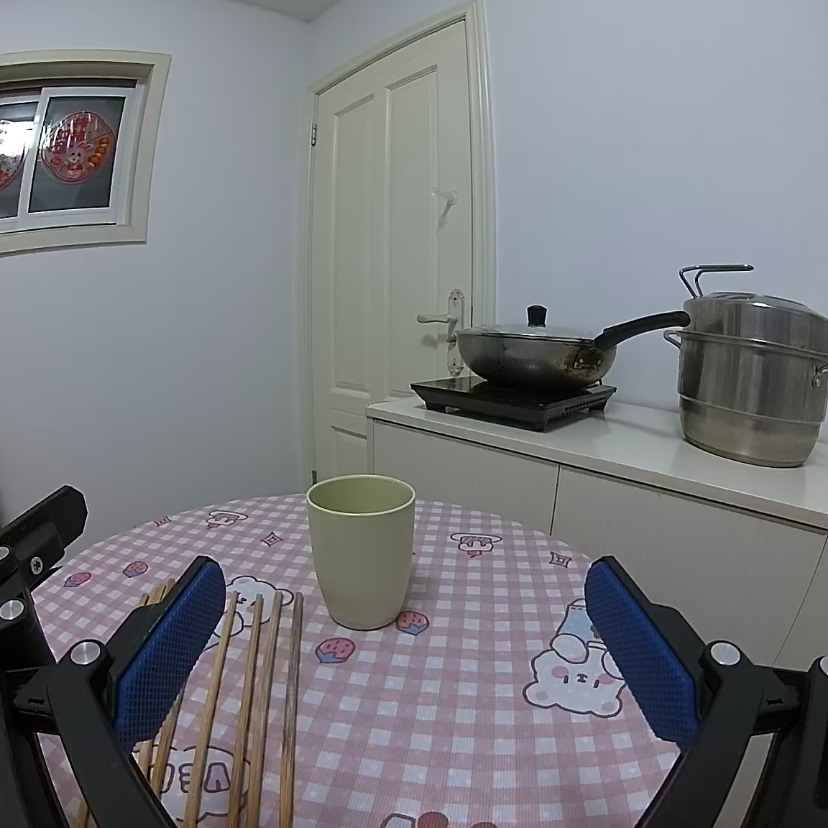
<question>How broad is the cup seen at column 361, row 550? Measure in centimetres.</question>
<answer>roughly 7.1 cm</answer>
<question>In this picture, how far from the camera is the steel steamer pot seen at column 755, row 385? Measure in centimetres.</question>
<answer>roughly 46.5 cm</answer>
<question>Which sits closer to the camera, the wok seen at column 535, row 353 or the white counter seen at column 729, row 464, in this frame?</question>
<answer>the white counter</answer>
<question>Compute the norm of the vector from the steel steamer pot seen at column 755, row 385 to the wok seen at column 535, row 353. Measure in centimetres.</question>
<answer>roughly 36.1 cm</answer>
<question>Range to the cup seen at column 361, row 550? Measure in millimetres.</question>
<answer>roughly 287 mm</answer>
